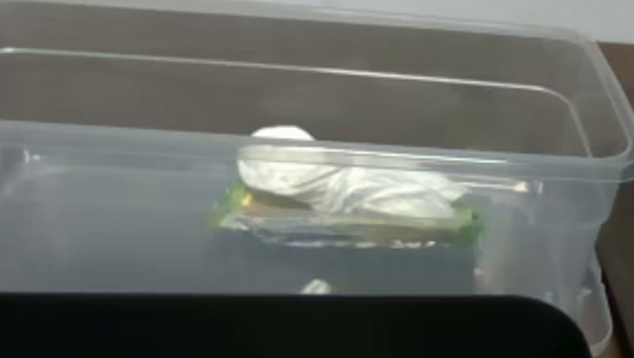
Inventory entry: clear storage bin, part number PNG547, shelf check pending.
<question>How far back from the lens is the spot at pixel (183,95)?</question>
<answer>39.5 centimeters</answer>
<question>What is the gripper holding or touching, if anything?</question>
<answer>I can't tell, because no gripper fingers can be clearly made out in this view.</answer>
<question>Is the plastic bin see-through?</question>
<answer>Yes, the bin is made of clear plastic.</answer>
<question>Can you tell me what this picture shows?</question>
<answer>A clear plastic bin holds a crumpled white item resting on a shiny packet with green ends, with a dark shape across the bottom of the view.</answer>
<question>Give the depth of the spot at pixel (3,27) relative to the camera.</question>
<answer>38.1 centimeters</answer>
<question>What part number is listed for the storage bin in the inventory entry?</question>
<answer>The listed part number is PNG547.</answer>
